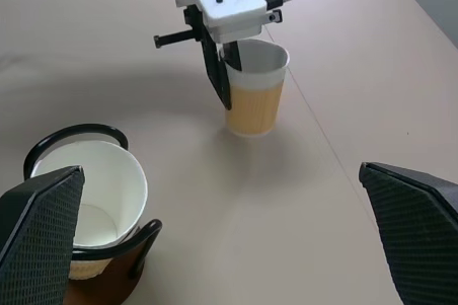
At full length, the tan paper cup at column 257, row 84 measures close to 10.3 cm.
